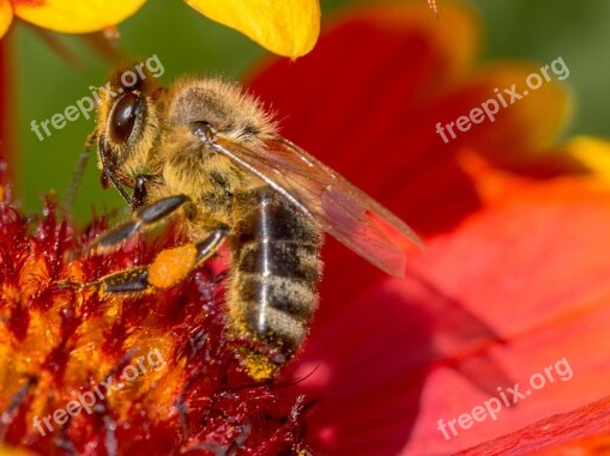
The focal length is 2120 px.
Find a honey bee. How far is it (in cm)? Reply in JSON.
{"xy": [233, 205], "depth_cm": 7.4}
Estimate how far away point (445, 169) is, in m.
0.089
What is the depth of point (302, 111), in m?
0.091
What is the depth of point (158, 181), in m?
0.075
